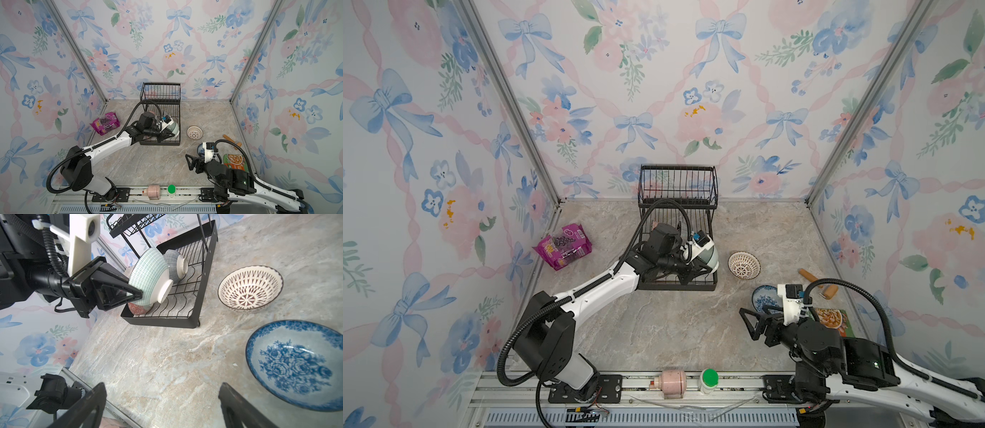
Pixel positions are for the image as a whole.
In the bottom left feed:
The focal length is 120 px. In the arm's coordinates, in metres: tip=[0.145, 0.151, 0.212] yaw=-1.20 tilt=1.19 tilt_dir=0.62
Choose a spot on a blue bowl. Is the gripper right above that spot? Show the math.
Blue bowl: at (297, 364)
Where the gripper would land: (219, 409)
Error right in the image ≈ 0.143 m
Error up in the image ≈ 0.055 m
Image right, in the arm's axes = (cos(yaw), sin(yaw)) = (cos(-1.20), sin(-1.20)) = (0.362, -0.932)
Image up, in the arm's axes = (-sin(yaw), cos(yaw)) = (0.932, 0.362)
Move = error right × image right + error up × image up = 0.143 × (0.362, -0.932) + 0.055 × (0.932, 0.362) = (0.103, -0.113) m
Goal = tip + move = (0.145, 0.151) + (0.103, -0.113) = (0.248, 0.038) m
Distance to move = √(0.103² + (-0.113)²) = 0.153 m
Lined up (within 0.02 m)? 0.153 ≥ 0.02, so no
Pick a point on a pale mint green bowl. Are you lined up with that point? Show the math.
Pale mint green bowl: at (150, 277)
Where the gripper would land: (219, 409)
Error right in the image ≈ -0.031 m
Error up in the image ≈ 0.168 m
Image right, in the arm's axes = (cos(yaw), sin(yaw)) = (cos(-1.20), sin(-1.20)) = (0.362, -0.932)
Image up, in the arm's axes = (-sin(yaw), cos(yaw)) = (0.932, 0.362)
Move = error right × image right + error up × image up = -0.031 × (0.362, -0.932) + 0.168 × (0.932, 0.362) = (0.145, 0.090) m
Goal = tip + move = (0.145, 0.151) + (0.145, 0.090) = (0.290, 0.241) m
Distance to move = √(0.145² + 0.090²) = 0.171 m
Lined up (within 0.02 m)? 0.171 ≥ 0.02, so no
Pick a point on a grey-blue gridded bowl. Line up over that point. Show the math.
Grey-blue gridded bowl: at (176, 263)
Where the gripper would land: (219, 409)
Error right in the image ≈ -0.021 m
Error up in the image ≈ 0.372 m
Image right, in the arm's axes = (cos(yaw), sin(yaw)) = (cos(-1.20), sin(-1.20)) = (0.362, -0.932)
Image up, in the arm's axes = (-sin(yaw), cos(yaw)) = (0.932, 0.362)
Move = error right × image right + error up × image up = -0.021 × (0.362, -0.932) + 0.372 × (0.932, 0.362) = (0.339, 0.154) m
Goal = tip + move = (0.145, 0.151) + (0.339, 0.154) = (0.484, 0.305) m
Distance to move = √(0.339² + 0.154²) = 0.372 m
Already lined up (within 0.02 m)? 0.372 ≥ 0.02, so no
